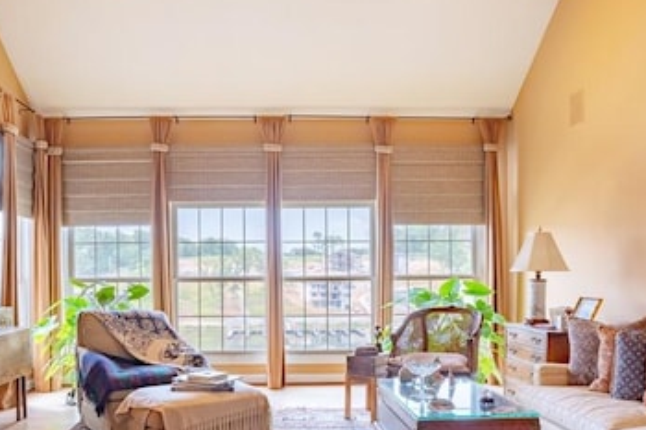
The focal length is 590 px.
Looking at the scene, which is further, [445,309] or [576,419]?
[445,309]

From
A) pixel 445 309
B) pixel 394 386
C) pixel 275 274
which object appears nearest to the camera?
pixel 394 386

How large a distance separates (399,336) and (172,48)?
327cm

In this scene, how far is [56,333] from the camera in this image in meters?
5.65

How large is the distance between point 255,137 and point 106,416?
336cm

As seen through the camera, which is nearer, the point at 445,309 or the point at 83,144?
the point at 445,309

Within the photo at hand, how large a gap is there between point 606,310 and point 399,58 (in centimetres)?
286

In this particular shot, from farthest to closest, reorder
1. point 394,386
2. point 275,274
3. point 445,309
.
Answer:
point 275,274 > point 445,309 > point 394,386

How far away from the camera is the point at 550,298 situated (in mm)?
5501

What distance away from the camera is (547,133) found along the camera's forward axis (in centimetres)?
561

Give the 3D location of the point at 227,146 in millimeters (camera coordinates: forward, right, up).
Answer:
(6115, -988, 687)

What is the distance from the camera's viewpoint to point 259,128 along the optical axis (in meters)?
6.15

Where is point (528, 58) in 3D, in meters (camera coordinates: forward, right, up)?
(5.86, 1.91, 1.44)

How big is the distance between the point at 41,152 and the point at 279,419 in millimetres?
3609

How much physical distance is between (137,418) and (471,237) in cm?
430

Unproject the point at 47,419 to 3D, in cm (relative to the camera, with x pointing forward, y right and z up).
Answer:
(447, -223, -165)

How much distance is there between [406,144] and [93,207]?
10.8 ft

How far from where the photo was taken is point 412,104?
622 centimetres

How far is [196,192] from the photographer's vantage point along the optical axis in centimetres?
605

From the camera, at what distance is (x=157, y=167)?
19.6ft

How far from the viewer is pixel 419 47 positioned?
5.65 meters

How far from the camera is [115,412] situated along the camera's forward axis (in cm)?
361

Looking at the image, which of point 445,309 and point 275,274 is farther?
point 275,274
